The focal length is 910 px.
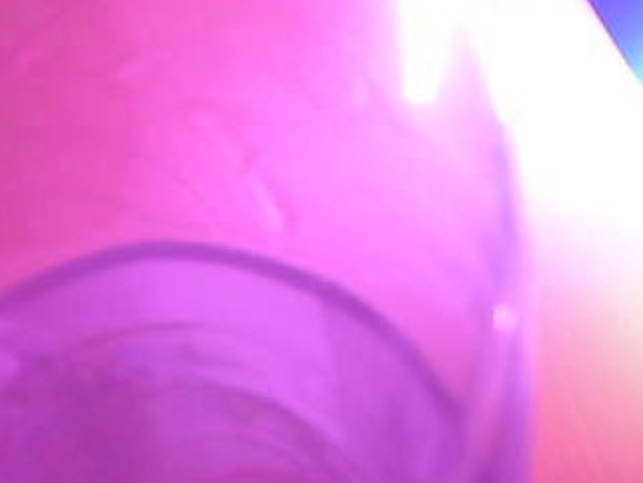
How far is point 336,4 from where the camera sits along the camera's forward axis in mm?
421

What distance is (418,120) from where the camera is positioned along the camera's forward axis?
1.373 ft

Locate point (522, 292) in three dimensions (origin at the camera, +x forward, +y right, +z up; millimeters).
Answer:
(405, 89, -22)

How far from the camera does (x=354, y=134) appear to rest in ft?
1.259

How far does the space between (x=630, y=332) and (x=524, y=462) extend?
117 millimetres

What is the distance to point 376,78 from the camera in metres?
0.414

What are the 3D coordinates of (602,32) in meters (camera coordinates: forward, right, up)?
(0.577, 0.179, 0.133)

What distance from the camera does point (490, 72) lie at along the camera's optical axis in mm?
476

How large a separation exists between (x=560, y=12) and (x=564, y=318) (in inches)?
8.97

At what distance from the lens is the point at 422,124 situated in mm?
419

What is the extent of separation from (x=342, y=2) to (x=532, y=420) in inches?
8.14

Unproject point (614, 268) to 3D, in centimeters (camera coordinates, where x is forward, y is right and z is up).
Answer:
(45.7, 14.6, -1.3)

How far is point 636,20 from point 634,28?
0.051 ft

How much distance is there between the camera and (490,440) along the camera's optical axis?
351mm

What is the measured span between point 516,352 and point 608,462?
0.195ft

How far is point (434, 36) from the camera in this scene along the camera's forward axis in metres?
0.461

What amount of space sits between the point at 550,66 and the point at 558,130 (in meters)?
0.049

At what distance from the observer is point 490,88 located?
0.468 m
